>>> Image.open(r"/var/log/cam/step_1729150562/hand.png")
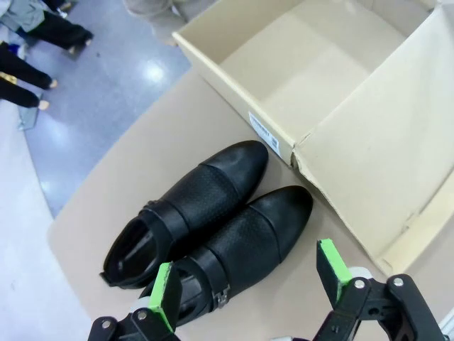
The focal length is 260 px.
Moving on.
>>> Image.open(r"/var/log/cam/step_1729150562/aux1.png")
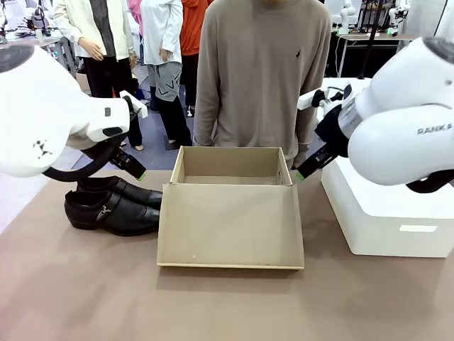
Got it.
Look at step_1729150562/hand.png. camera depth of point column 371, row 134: 237 millimeters
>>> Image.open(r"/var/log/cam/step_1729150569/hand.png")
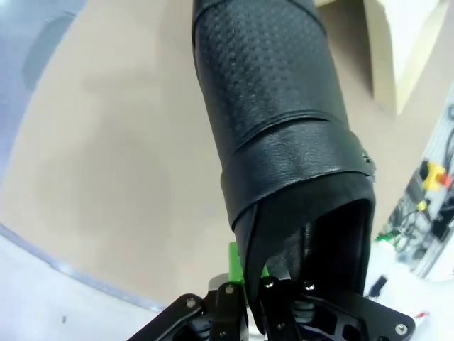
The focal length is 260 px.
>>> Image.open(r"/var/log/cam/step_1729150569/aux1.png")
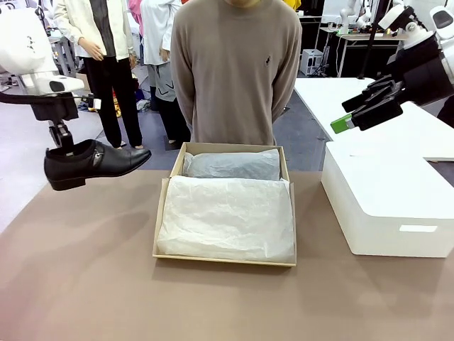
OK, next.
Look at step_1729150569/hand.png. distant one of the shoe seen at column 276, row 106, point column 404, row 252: Point column 404, row 252
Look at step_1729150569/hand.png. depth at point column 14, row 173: 245 millimeters
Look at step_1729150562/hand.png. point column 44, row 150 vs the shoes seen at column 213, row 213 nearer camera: The shoes seen at column 213, row 213
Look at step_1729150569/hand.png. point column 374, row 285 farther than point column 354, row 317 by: 415 millimeters
